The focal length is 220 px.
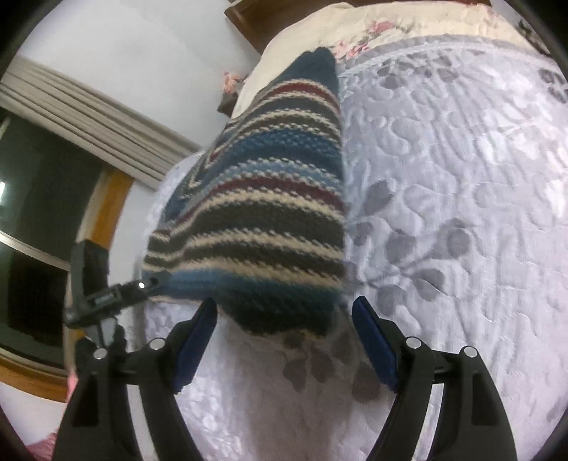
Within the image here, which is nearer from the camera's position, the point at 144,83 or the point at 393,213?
the point at 393,213

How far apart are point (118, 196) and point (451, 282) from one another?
4.709ft

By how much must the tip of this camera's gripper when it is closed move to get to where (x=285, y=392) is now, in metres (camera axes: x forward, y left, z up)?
(0.022, 0.001, -0.090)

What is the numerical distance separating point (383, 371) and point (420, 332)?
55mm

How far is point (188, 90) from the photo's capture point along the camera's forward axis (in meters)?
1.289

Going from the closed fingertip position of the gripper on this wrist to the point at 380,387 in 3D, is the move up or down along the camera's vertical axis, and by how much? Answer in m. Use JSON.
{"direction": "down", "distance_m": 0.060}

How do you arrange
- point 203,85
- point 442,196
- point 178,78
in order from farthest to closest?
point 203,85 > point 178,78 > point 442,196

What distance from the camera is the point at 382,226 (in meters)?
0.141

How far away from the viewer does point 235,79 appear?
1.414 metres

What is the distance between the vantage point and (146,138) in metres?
0.973

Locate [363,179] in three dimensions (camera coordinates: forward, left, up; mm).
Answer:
(163, -64, 50)

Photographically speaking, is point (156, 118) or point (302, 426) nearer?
point (302, 426)

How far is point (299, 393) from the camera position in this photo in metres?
0.144

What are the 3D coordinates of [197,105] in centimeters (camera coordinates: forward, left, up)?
(138.2, 69.0, 107.7)

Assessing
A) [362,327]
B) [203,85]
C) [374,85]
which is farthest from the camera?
[203,85]

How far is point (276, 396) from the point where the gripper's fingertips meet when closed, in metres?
0.102

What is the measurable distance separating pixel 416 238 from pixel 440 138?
3.40 inches

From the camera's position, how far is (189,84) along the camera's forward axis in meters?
1.280

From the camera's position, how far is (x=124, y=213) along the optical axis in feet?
3.339

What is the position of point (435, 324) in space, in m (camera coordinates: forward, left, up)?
(0.100, -0.089, -0.050)

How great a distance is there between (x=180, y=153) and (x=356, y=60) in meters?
1.264

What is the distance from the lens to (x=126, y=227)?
3.401ft

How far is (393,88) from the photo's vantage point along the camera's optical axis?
15.6 centimetres

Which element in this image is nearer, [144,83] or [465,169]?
[465,169]

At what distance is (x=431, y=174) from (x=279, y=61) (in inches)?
44.70

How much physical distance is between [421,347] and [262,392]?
0.508 ft

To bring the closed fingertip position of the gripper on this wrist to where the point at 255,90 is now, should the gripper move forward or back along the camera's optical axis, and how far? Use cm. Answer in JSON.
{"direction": "forward", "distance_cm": 73.7}
